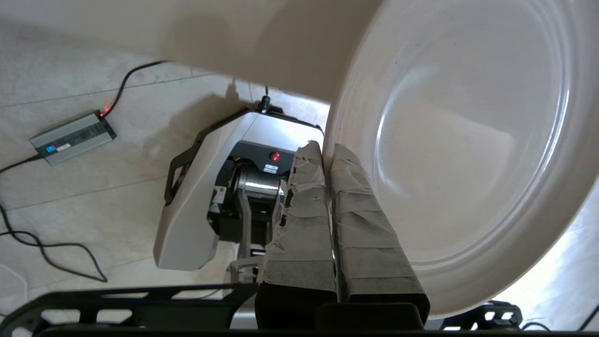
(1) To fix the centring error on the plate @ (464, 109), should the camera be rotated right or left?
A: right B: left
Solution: A: right
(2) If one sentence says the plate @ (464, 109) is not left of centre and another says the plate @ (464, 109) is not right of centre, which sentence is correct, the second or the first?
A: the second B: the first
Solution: B: the first
